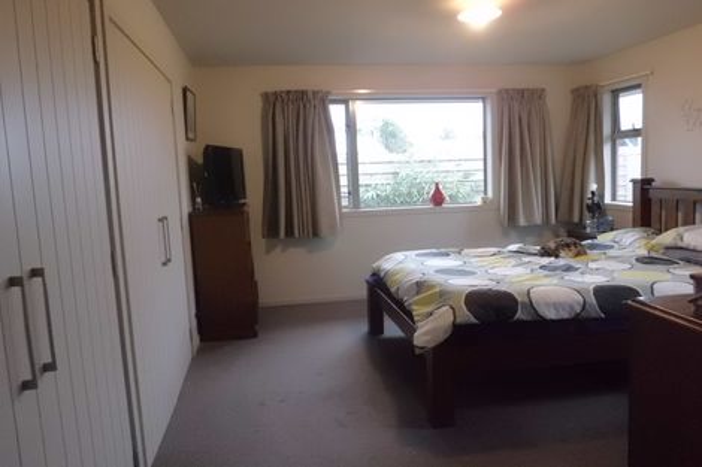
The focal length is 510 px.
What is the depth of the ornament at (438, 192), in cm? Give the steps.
Edges: (437, 182), (437, 206)
Real size ≈ 26.1 cm
Apparent size = 206 − 182 = 24 px
Depth = focal length × real size ÷ apparent size = 510 × 26.1 ÷ 24 = 554.6 cm
